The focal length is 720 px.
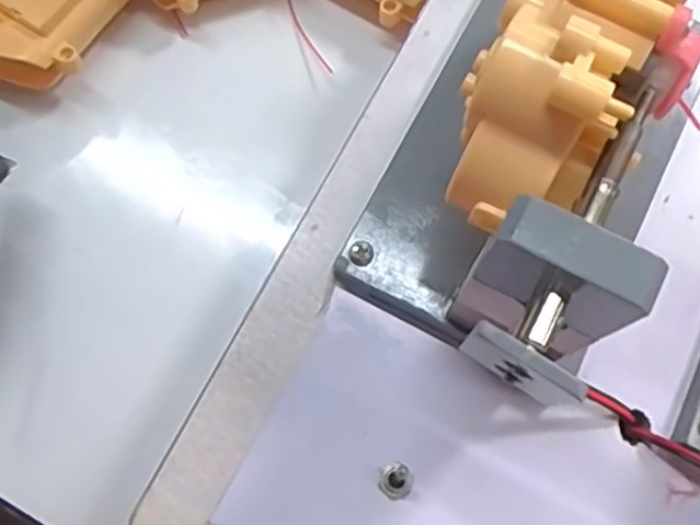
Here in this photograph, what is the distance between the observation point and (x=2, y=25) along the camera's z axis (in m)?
0.27

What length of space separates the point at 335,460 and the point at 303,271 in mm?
52

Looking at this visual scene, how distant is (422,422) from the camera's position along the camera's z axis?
0.19 m

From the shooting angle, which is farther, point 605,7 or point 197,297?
point 197,297

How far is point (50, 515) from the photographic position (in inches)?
10.05

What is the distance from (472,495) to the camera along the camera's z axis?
0.19 m

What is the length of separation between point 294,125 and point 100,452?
145mm

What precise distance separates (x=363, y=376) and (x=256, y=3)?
0.19 meters

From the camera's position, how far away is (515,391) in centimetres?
19.6

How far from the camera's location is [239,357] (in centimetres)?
19.9

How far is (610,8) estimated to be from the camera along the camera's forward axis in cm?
13.3

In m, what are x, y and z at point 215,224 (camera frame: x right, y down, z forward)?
(-0.054, -0.016, 0.284)

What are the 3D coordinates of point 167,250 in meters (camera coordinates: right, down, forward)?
(-0.072, -0.005, 0.282)

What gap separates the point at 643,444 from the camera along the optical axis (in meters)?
0.19

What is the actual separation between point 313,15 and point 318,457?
7.67 inches

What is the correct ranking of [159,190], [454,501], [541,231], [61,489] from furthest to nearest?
[159,190]
[61,489]
[454,501]
[541,231]

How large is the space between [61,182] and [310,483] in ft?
0.55

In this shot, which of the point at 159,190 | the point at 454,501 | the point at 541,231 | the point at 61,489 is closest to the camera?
the point at 541,231

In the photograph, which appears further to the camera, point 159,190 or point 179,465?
point 159,190

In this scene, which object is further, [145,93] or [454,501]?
[145,93]

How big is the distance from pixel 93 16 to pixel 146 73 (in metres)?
0.03

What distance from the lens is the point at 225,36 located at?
305mm

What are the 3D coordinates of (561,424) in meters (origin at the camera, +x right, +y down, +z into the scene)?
(0.056, 0.043, 0.194)
